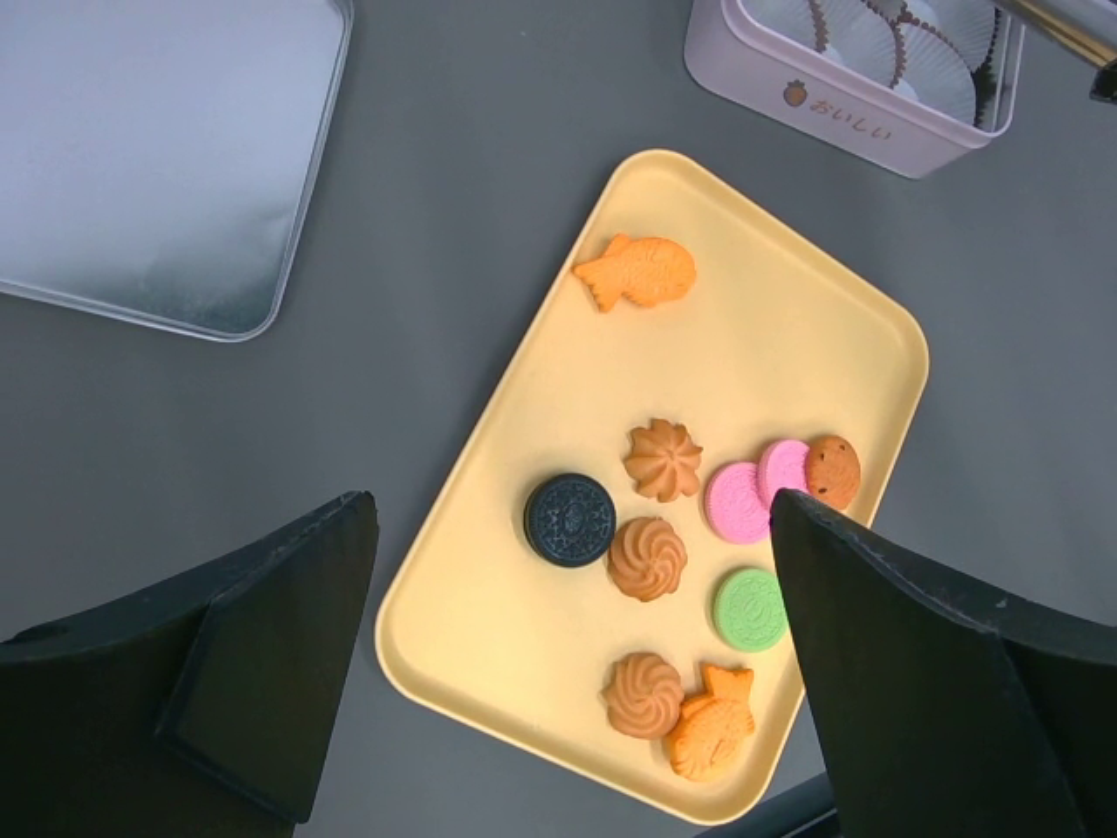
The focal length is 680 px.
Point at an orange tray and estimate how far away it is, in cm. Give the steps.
Position in the image: (781, 344)
Edges: (543, 757), (802, 240)
Apparent span = √((802 - 543)² + (757 - 240)²) = 578 px
Real span ≈ 30.6 cm
Depth = focal length · real span / apparent span = 680 · 30.6 / 578 = 36.0 cm
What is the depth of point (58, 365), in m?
0.285
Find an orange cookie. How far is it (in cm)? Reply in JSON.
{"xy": [831, 461], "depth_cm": 37.3}
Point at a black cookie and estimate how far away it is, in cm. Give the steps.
Position in the image: (568, 514)
Edges: (569, 473), (569, 566)
Apparent span = 566 - 473 = 93 px
Real span ≈ 4.4 cm
Depth = focal length · real span / apparent span = 680 · 4.4 / 93 = 32.2 cm
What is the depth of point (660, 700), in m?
0.334
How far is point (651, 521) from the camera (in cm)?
34.6
